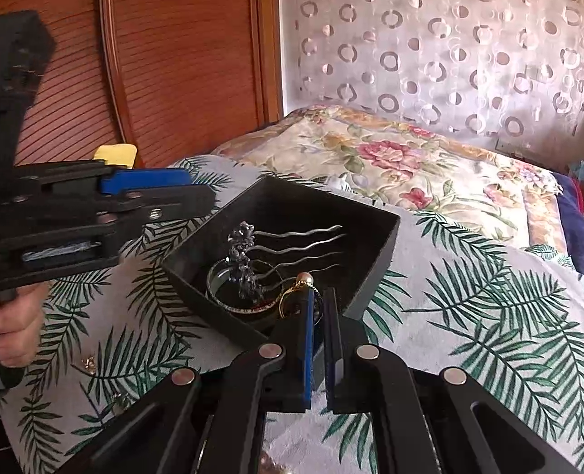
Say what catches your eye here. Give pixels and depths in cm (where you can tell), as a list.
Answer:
- palm-leaf cloth (478, 307): 18.8 cm
- dark bangle (238, 307)
- pearl (300, 278)
- wooden panel (175, 35): 73.1 cm
- silver hair comb (283, 239): 25.2 cm
- black tray (365, 239): 21.4 cm

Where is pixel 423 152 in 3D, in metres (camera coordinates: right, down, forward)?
(0.540, -0.348, 1.024)

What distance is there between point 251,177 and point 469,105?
1836 mm

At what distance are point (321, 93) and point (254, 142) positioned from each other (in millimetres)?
1318

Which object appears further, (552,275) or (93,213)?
(552,275)

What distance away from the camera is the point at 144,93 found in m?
0.748

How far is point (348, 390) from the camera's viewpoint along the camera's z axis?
2.70 inches

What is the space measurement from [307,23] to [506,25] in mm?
1446

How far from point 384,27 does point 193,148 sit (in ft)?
4.985

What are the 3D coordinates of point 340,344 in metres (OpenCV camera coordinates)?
(0.015, 0.035, 0.085)

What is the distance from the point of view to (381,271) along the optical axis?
0.646 feet

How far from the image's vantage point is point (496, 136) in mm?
1456

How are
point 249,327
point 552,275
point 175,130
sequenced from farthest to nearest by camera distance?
point 175,130, point 552,275, point 249,327

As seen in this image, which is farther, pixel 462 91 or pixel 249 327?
pixel 462 91

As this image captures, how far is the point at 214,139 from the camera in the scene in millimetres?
1114

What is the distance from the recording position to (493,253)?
0.747ft

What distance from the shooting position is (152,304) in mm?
224

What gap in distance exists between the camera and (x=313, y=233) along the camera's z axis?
0.793 ft
